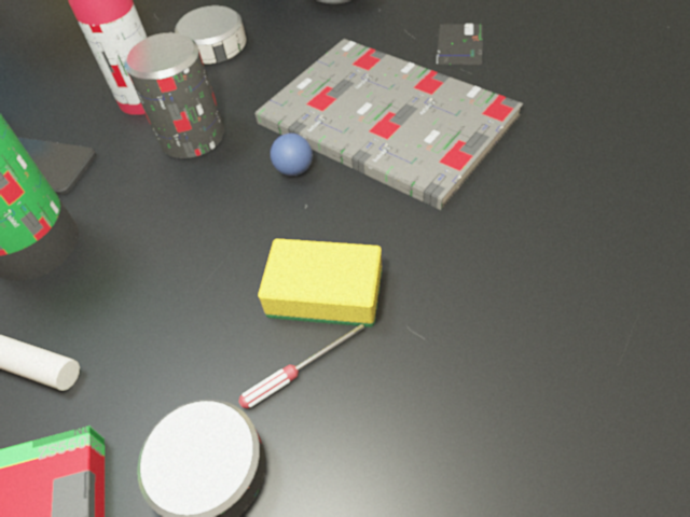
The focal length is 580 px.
measured distance the card at 459,44 to the spot at pixel 18,307 (centimetres):
57.3
sensor-to-ball at 291,154 distance (centimetres):
57.3
the can at 176,94 camera depth (centimetres):
56.6
the spot at pixel 316,148 compared to the spot at pixel 292,61, nearer:
spot at pixel 316,148
distance camera to the card at 459,44 (centimetres):
72.0
farther from viewpoint the spot at pixel 508,280 vs the spot at pixel 160,27:
spot at pixel 160,27
